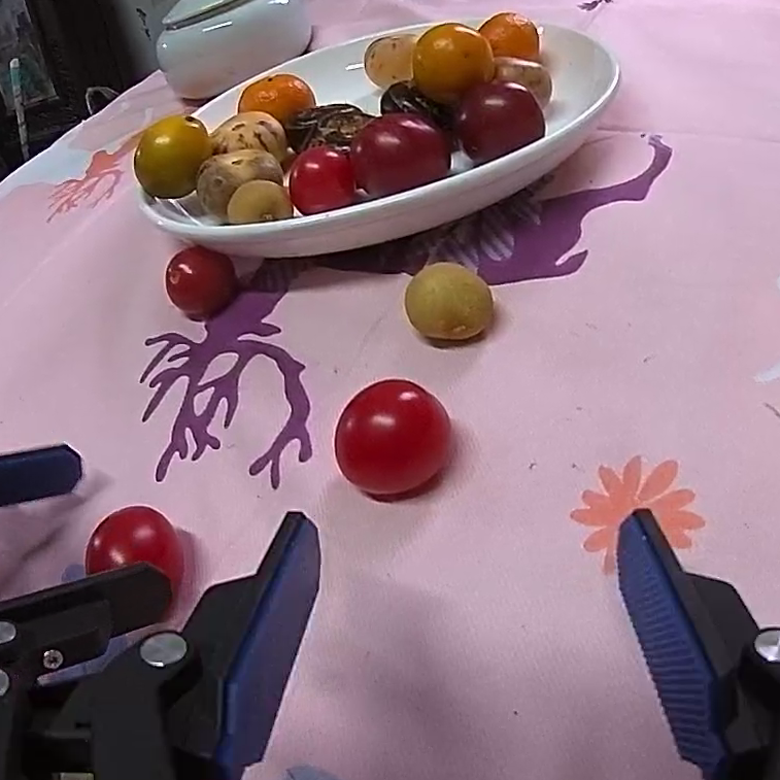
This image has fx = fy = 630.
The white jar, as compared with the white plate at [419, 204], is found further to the left in the image.
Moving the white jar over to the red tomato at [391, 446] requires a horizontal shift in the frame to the right.
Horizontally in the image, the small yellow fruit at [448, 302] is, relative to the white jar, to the right.
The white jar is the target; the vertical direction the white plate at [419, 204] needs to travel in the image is up.
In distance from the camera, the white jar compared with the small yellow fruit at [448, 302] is farther.
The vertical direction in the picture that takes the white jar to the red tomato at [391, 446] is down.
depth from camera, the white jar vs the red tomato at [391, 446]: farther
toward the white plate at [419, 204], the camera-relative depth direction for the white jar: closer
